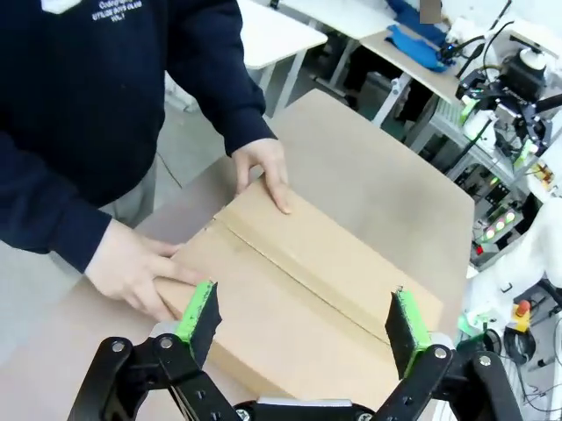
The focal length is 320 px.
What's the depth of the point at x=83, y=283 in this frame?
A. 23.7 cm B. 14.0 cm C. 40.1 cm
C.
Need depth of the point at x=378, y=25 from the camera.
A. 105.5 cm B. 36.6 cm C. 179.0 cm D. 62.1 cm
C.
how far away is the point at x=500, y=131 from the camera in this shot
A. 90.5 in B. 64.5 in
B.
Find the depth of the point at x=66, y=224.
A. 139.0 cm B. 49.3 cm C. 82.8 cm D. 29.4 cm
D.
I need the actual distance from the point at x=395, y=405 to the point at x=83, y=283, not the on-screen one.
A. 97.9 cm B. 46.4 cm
B.
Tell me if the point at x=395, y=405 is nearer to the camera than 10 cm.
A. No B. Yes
B.
